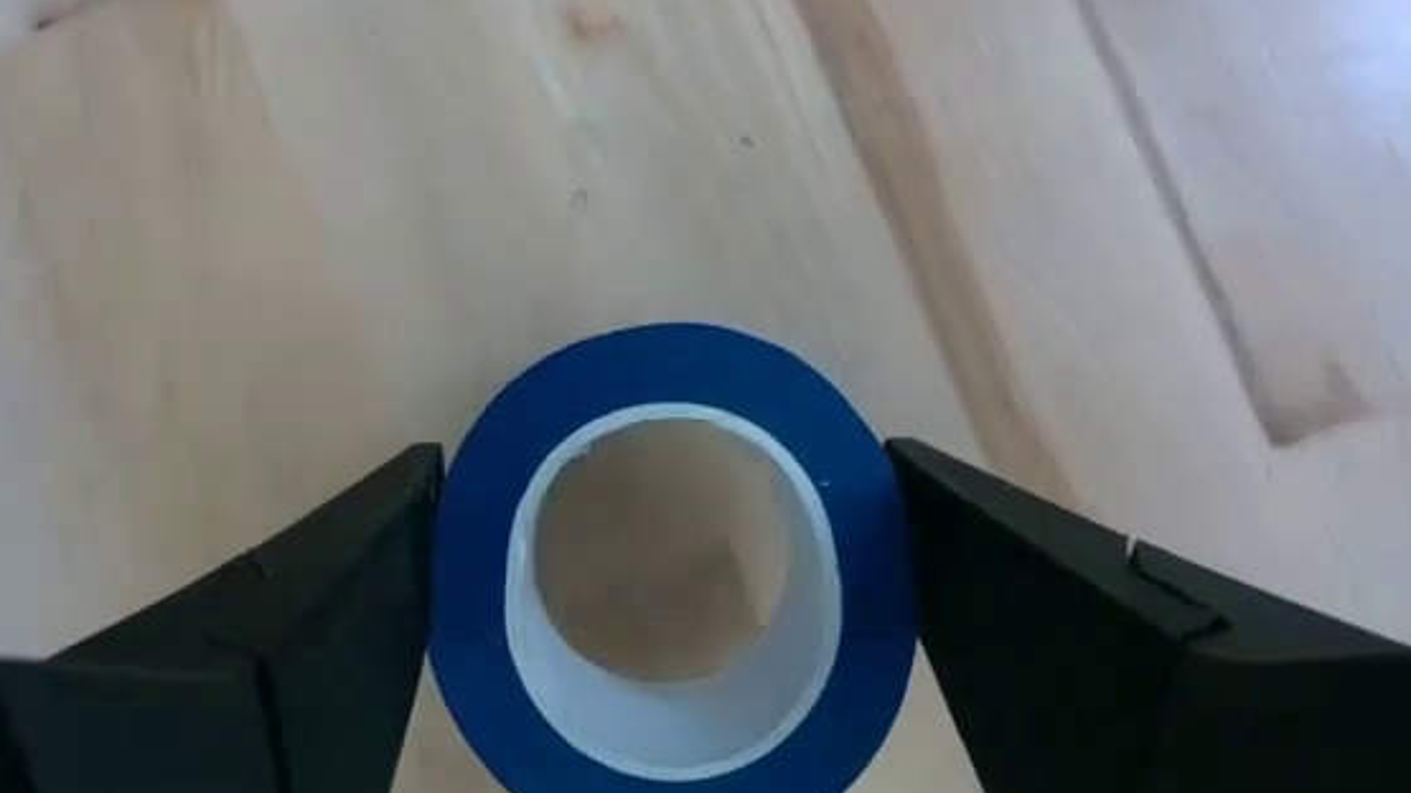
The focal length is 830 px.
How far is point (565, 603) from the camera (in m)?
0.14
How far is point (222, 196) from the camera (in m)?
0.14
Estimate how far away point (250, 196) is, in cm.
14.0
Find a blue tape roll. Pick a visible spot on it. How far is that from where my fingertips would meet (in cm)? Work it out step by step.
Where the fingertips would meet: pixel (684, 489), depth: about 10.9 cm
Blue tape roll: pixel (588, 740), depth: about 9.4 cm
Forward = object depth - fingertip depth = 9.4 - 10.9 = -1.5 cm
Right of the fingertips: about -1.2 cm
Down from the fingertips: about 2.6 cm
Distance = sqrt(forward^2 + right^2 + down^2) = sqrt((-1.5)^2 + (-1.2)^2 + 2.6^2) = 3.2 cm
